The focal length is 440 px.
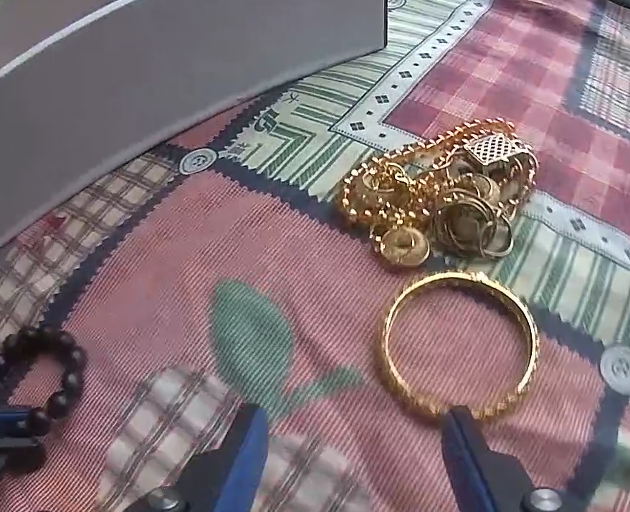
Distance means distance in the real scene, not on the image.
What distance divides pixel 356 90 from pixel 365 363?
0.181 meters

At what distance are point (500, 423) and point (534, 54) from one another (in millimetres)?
283

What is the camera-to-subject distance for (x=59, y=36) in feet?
0.594

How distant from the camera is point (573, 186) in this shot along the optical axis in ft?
0.690

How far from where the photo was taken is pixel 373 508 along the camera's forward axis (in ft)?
0.451

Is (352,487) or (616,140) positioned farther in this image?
(616,140)

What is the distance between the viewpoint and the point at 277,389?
16.9 cm

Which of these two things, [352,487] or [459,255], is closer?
[352,487]

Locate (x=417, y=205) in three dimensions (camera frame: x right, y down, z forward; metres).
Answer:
(0.048, -0.024, 0.204)

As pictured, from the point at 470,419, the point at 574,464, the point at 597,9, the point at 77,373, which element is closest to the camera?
the point at 470,419

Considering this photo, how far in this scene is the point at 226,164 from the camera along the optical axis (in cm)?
24.3

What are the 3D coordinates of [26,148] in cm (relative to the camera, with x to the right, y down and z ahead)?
(-16.8, -6.6, 21.1)

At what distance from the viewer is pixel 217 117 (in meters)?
0.273

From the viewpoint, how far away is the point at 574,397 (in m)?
0.148

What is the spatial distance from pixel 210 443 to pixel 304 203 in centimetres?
12.3

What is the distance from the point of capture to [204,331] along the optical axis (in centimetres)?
18.8

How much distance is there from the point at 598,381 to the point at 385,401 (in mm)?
92

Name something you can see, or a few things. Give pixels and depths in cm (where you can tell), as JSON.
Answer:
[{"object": "gold bangle", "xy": [461, 346]}, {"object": "long white box", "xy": [110, 52], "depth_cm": 20.3}]
